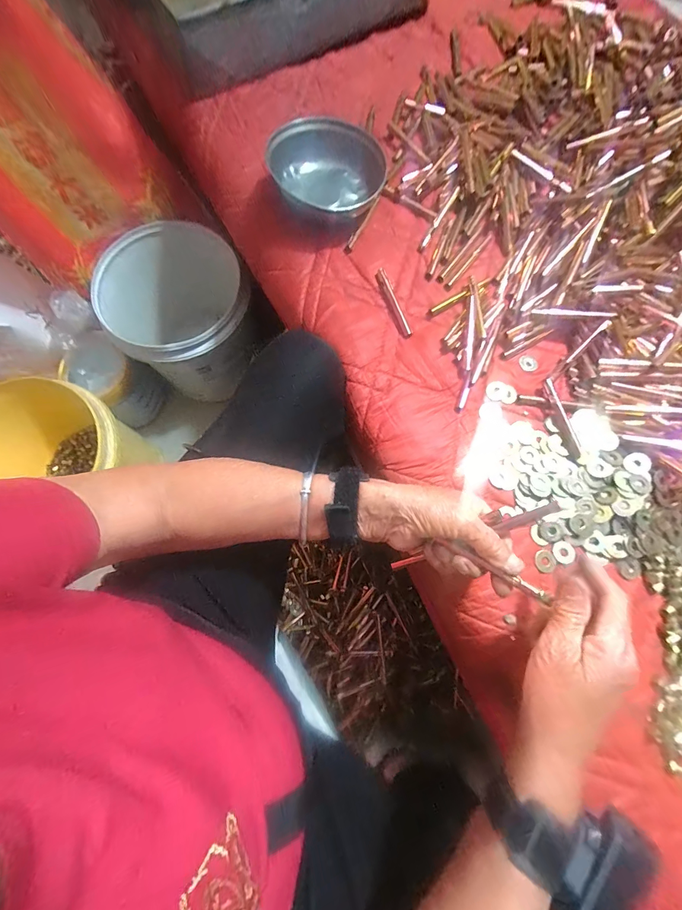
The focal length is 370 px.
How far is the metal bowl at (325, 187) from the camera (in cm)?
45.1
